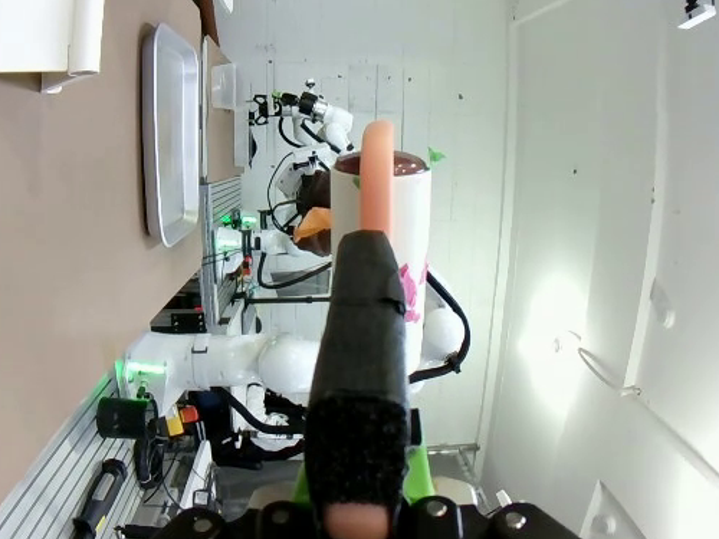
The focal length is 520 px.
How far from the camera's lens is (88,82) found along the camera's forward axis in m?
0.515

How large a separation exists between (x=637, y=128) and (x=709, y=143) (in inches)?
20.86

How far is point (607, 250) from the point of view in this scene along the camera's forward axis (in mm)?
2561

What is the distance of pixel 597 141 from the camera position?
263.7 centimetres

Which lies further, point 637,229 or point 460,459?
point 460,459

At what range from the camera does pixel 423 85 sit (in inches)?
146.72

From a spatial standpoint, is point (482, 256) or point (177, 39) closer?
point (177, 39)

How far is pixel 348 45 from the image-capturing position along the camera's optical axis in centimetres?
363.0

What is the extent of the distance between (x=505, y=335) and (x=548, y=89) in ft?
6.173

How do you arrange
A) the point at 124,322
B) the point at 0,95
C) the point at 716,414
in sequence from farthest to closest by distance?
the point at 716,414 > the point at 124,322 > the point at 0,95

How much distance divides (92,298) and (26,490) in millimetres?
309

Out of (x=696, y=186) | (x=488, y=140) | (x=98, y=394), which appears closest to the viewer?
(x=98, y=394)

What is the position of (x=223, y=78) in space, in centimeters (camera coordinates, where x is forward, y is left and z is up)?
(203.4, 55.8, 80.3)

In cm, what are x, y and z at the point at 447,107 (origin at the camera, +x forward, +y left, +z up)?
(376.6, -67.3, 121.7)

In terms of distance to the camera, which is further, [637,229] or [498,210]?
[498,210]

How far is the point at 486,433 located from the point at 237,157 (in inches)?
119.50

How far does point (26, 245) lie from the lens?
40.0cm

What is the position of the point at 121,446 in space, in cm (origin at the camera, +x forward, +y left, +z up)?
(95.8, 48.8, -36.6)

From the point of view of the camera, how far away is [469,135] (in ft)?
12.506

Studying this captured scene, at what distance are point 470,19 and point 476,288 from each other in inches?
82.30

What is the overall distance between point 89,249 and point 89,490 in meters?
0.505

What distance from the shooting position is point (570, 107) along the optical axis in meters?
2.904

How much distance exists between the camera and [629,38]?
221.1cm
